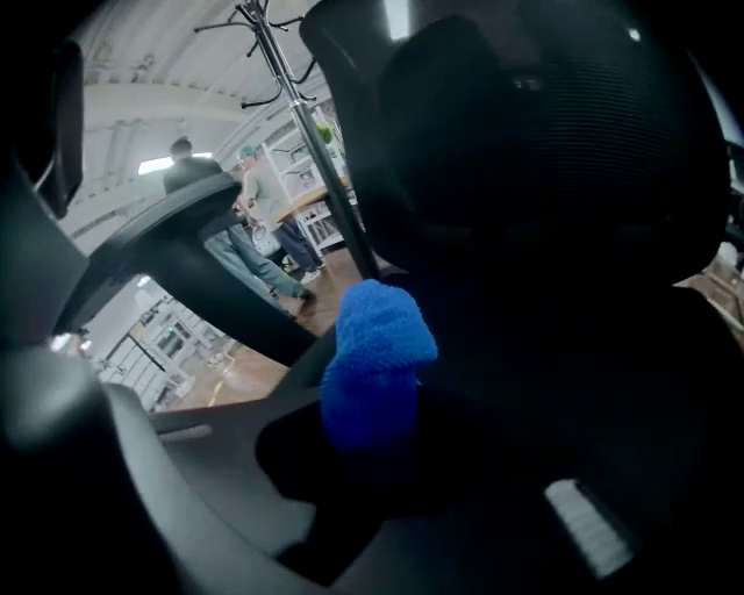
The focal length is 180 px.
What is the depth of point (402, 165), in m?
0.161
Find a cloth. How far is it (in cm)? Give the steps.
Location: (384, 337)
Edge pixels: (331, 360), (416, 381)
Apparent size = √((416 - 331)² + (381 - 360)²) = 88 px
True size ≈ 3.7 cm
Distance = focal length × true size / apparent size = 180 × 3.7 / 88 = 7.6 cm
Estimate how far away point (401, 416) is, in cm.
6.4
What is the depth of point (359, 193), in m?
0.207
